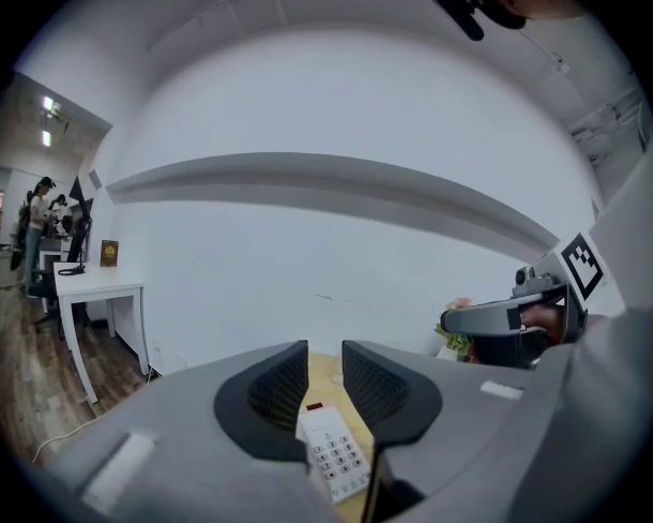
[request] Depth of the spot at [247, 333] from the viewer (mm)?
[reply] 691 millimetres
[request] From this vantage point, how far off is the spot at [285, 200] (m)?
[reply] 0.694 metres
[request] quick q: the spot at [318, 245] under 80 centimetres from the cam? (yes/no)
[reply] yes
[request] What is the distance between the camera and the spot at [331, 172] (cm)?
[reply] 61.6 centimetres
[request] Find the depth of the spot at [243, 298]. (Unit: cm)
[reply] 69.8 centimetres
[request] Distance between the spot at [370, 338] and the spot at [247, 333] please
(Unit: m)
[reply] 0.571 metres
